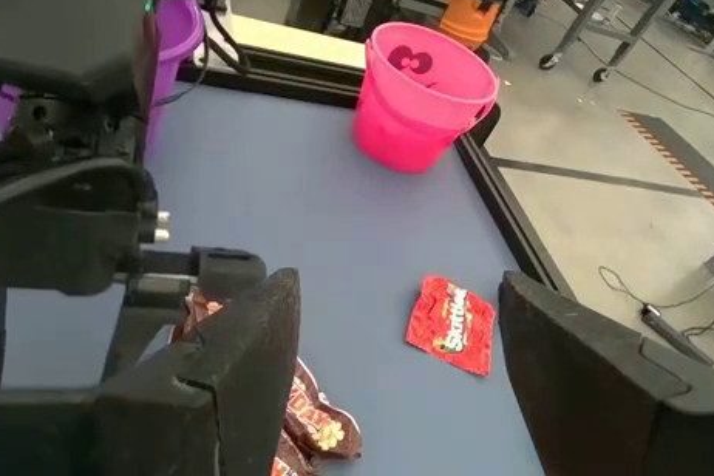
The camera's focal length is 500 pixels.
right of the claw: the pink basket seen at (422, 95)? Yes.
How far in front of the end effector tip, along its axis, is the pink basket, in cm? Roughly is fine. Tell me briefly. Close to 39 centimeters.
